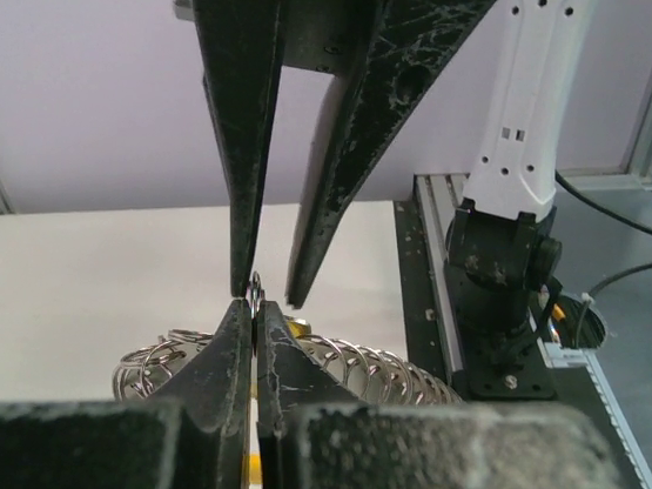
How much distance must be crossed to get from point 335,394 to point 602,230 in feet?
2.204

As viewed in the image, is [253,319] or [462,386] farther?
[462,386]

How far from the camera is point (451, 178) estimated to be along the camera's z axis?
789 millimetres

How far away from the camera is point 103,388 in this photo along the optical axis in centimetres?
49.3

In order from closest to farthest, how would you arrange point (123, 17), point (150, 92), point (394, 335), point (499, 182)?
point (499, 182) < point (394, 335) < point (123, 17) < point (150, 92)

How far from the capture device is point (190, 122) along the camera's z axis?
2.483 feet

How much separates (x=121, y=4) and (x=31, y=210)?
419 mm

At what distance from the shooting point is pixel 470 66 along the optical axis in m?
0.708

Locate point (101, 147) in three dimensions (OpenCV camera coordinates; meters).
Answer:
(-0.364, -0.157, 0.784)

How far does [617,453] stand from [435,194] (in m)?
0.415

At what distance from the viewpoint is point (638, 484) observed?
399mm

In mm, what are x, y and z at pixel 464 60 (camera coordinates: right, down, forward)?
(181, -244, 703)

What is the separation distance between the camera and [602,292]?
0.574 metres

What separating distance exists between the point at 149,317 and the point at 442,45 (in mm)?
537

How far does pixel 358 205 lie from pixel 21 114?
55.2cm

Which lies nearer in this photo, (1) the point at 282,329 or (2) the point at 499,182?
(1) the point at 282,329

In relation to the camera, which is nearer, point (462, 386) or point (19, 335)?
point (462, 386)

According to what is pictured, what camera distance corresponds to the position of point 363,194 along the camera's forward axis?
823 millimetres

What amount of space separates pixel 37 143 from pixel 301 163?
438 millimetres

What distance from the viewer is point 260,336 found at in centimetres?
11.3

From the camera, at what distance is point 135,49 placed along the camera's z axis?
697 millimetres

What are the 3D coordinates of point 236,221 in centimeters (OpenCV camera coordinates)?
(-2.5, -0.6, 13.7)

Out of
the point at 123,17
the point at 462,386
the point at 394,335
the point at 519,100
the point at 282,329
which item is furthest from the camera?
the point at 123,17
